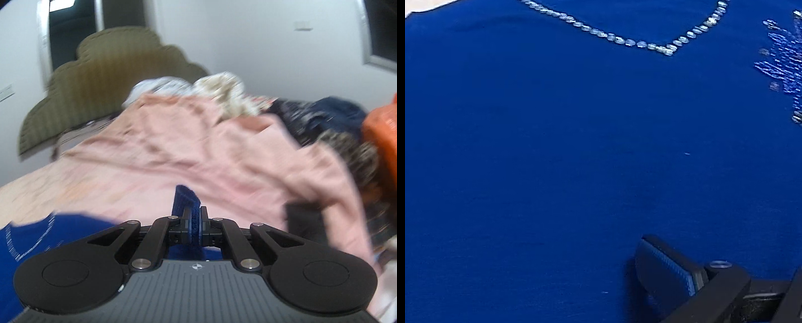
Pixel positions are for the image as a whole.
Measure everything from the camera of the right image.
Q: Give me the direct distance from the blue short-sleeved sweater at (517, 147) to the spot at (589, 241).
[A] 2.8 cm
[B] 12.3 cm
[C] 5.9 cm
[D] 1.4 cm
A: [C] 5.9 cm
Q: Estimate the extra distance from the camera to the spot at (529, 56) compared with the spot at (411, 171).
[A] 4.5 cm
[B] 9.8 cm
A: [A] 4.5 cm
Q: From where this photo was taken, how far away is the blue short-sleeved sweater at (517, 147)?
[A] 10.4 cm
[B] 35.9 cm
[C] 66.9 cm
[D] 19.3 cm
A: [D] 19.3 cm
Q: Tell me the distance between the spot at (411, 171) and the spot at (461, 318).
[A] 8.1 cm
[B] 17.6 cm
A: [A] 8.1 cm
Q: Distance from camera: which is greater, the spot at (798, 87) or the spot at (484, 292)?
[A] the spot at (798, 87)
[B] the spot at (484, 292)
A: [A] the spot at (798, 87)
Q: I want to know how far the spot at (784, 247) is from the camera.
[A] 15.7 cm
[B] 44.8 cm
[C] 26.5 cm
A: [A] 15.7 cm
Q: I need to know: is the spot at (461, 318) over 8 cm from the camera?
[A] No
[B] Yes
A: [B] Yes
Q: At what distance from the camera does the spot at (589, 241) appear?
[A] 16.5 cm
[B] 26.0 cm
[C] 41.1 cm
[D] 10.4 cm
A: [A] 16.5 cm
